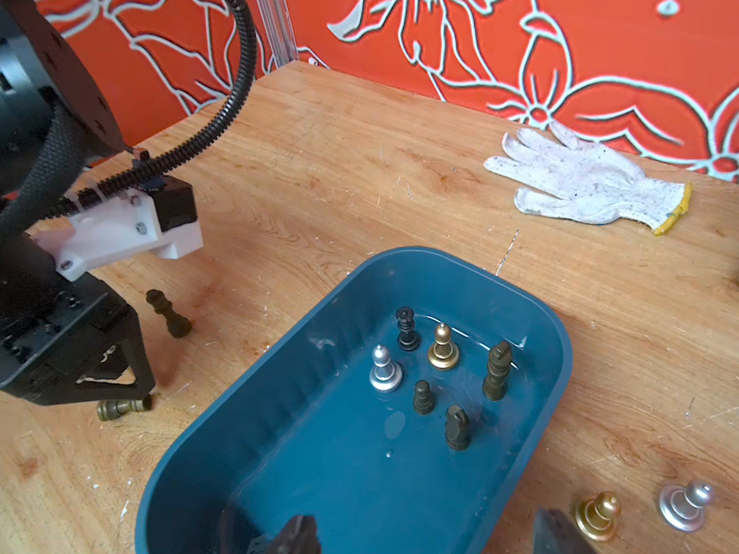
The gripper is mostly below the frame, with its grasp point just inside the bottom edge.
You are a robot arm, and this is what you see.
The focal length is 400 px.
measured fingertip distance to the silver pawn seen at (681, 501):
21.8 cm.
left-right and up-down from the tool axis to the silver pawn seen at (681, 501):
Right 15.2 cm, down 11.7 cm.
